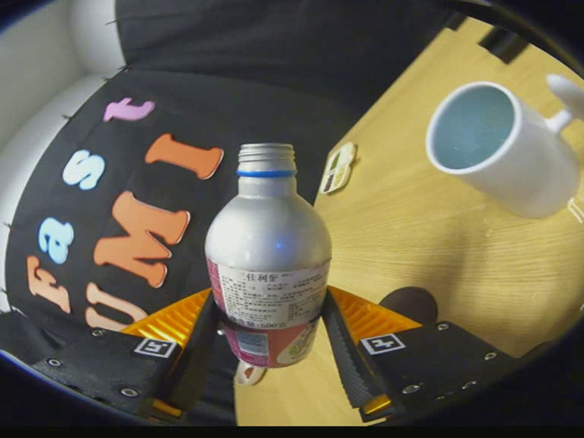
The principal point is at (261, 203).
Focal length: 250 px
Please provide the camera-relative position of the bottle as an (x, y, z) triple in mm, using the convention x right, y up, z forward.
=> 3, -24, 98
